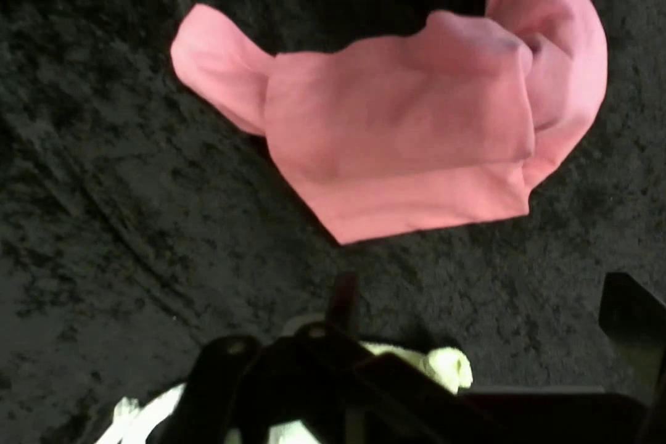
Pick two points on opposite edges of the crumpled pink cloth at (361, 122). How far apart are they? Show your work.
Physical size ≈ 20.5 cm
Edge pixels: (235, 125), (594, 119)
Apparent size = √((594 - 235)² + (125 - 119)²) = 359 px
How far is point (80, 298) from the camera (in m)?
0.279
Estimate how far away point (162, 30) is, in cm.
25.0
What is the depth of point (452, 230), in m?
0.321
